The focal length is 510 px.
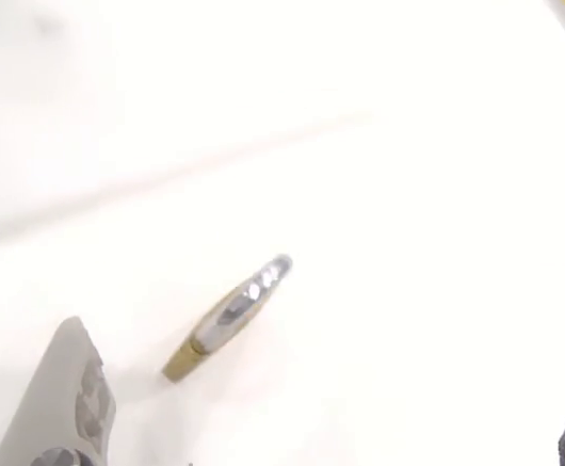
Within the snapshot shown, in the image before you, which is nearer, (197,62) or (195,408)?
(195,408)

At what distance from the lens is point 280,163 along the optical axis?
263 millimetres

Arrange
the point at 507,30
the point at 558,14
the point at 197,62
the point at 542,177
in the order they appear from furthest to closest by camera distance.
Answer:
the point at 558,14
the point at 507,30
the point at 542,177
the point at 197,62

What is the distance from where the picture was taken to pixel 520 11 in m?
0.418

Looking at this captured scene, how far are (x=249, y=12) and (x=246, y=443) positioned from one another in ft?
0.741

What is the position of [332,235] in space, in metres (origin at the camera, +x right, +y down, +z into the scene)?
(0.024, 0.001, 0.257)

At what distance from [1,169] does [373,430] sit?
184 mm

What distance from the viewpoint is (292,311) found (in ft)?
0.758

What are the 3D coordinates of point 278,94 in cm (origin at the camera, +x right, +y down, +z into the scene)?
(-0.2, -7.2, 28.1)

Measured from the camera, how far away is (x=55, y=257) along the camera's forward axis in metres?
0.205

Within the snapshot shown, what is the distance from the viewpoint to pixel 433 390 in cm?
24.0

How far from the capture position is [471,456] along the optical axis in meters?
0.232

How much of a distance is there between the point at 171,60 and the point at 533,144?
0.808 feet

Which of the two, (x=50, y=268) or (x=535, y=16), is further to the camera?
(x=535, y=16)

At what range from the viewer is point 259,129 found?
10.49 inches

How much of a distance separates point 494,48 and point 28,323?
356mm

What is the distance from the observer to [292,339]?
0.226m

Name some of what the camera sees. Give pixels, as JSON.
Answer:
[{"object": "padlock", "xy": [228, 320]}]
